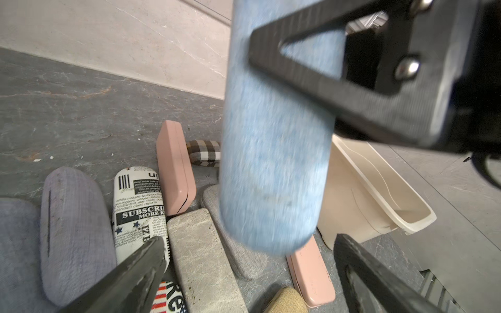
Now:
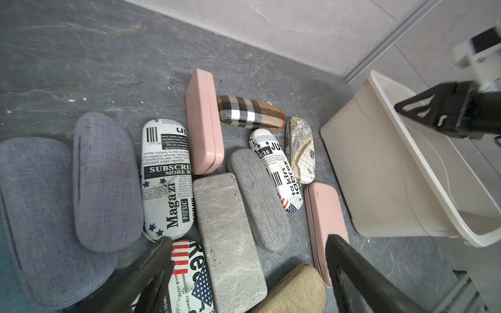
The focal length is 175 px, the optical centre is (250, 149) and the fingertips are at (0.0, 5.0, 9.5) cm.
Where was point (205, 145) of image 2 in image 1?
[177, 186]
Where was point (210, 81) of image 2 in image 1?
[179, 129]
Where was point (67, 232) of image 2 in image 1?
[32, 290]
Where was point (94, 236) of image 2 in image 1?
[66, 286]
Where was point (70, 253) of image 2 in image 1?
[34, 312]
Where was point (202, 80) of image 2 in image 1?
[171, 129]
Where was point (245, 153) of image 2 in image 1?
[216, 188]
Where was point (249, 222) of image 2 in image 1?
[225, 252]
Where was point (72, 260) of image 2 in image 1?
out of view
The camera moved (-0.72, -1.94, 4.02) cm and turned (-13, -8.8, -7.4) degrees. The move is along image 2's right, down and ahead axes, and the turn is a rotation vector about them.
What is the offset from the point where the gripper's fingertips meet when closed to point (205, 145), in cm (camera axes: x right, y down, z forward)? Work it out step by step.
In image 1: (177, 186)
Lens distortion: small
With the camera's turn undone = (177, 186) rotated by (13, 8.8, 7.4) degrees = (206, 138)
Shift in y = 138 − 145 = -7 px, too small to triangulate
Depth by eye ≈ 23.8 cm
Right of the camera = (x − centre x) × depth / focal length = (205 − 250) × 23.8 / 175 = -6.1 cm
Down from the camera = (y − centre y) × depth / focal length = (145 − 149) × 23.8 / 175 = -0.5 cm
From the fingertips = (right, down, depth) − fingertips = (-6.1, -0.5, 23.8) − (0.0, 5.0, 9.5) = (-6.1, -5.5, 14.3) cm
Is that point where the fingertips would close? no
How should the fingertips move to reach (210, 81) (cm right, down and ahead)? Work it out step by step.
In image 1: (179, 129)
Lens distortion: small
With the camera's turn undone = (179, 129) rotated by (13, 8.8, 7.4) degrees = (211, 81)
Shift in x = 211 − 210 = 1 px, too small to triangulate
Depth by eye ≈ 29.5 cm
Right of the camera ≈ -6.7 cm
Down from the camera ≈ -10.8 cm
From the fingertips = (right, down, depth) − fingertips = (-6.7, -10.8, 29.5) − (0.0, 5.0, 9.5) = (-6.7, -15.8, 20.0) cm
Is that point where the fingertips would close? no
